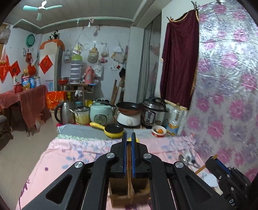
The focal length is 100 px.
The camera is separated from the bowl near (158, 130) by 79.5 cm.
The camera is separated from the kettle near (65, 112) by 83.1 cm.
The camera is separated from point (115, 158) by 7.6 cm.
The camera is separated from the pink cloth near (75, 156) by 46.9 cm.
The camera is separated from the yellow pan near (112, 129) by 75.5 cm.
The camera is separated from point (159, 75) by 124.0 cm.
